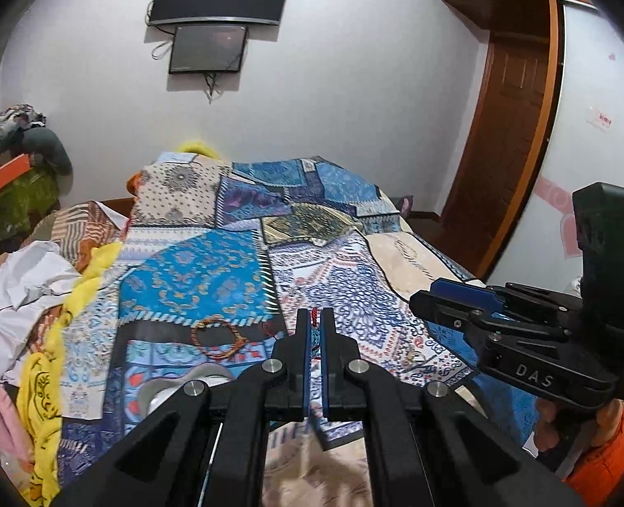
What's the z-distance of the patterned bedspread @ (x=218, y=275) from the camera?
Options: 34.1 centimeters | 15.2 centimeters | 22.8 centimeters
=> 34.1 centimeters
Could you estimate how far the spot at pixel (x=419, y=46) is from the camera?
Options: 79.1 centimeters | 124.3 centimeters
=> 124.3 centimeters
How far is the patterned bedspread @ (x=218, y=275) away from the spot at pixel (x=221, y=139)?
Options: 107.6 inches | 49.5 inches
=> 49.5 inches
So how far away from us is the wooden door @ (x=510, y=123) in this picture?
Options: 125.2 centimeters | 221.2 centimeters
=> 125.2 centimeters
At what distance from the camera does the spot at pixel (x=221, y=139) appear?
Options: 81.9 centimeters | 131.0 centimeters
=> 131.0 centimeters
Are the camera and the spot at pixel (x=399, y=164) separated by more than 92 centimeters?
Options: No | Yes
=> Yes
